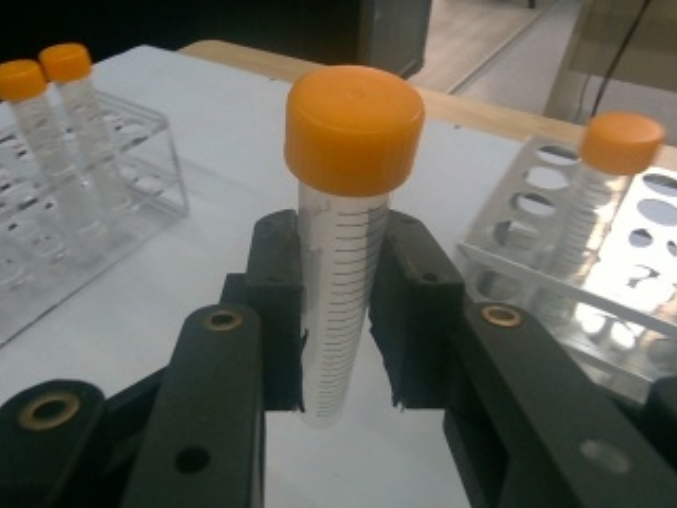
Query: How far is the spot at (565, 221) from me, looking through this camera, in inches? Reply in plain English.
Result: The spot at (565, 221) sits 6.8 in from the camera.
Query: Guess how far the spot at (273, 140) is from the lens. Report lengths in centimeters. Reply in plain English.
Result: The camera is separated from the spot at (273, 140) by 38.6 cm.
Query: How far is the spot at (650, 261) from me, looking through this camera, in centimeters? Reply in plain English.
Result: Relative to the camera, the spot at (650, 261) sits at a depth of 18.1 cm.
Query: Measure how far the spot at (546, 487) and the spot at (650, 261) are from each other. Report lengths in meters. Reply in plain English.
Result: The direct distance between the spot at (546, 487) and the spot at (650, 261) works out to 0.166 m.
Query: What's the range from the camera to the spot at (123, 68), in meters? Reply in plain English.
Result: The camera is separated from the spot at (123, 68) by 0.491 m.
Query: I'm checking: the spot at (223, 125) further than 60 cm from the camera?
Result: No
